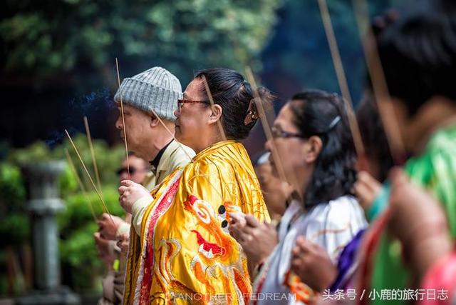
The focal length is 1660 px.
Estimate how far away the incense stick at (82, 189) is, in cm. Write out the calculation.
Opposite edges: (64, 148), (97, 220)
Real size ≈ 38.7 cm
Apparent size = √((97 - 64)² + (220 - 148)²) = 79 px
Distance from the camera = focal length · real size / apparent size = 1660 · 38.7 / 79 = 813.2 cm
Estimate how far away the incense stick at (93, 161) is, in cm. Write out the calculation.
Opposite edges: (85, 115), (102, 196)
Real size ≈ 37.4 cm
Apparent size = √((102 - 85)² + (196 - 115)²) = 83 px
Distance from the camera = focal length · real size / apparent size = 1660 · 37.4 / 83 = 748.0 cm
